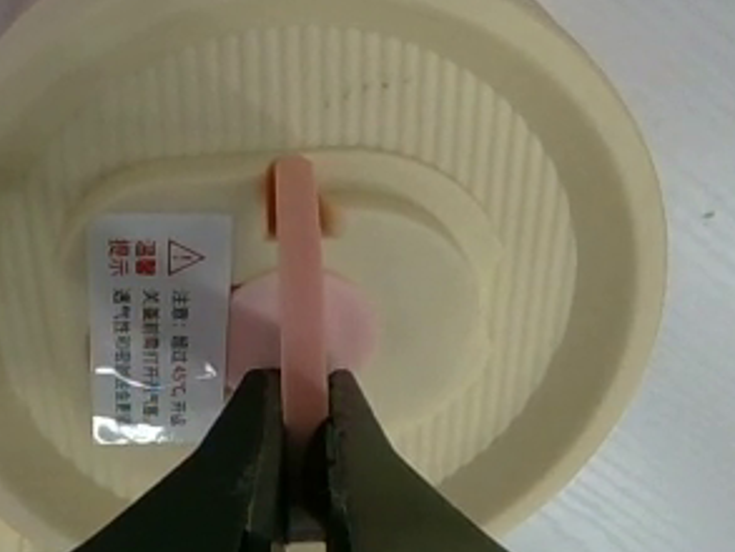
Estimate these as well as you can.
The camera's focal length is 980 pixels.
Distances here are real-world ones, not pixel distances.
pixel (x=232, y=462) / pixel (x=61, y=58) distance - 6.3 cm
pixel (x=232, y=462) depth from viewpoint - 10.3 cm
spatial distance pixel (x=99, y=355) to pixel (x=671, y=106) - 13.5 cm
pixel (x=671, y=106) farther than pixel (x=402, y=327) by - 5.9 cm
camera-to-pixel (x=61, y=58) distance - 13.0 cm
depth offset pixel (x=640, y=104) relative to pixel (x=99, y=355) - 6.2 cm
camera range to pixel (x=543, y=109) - 14.5 cm
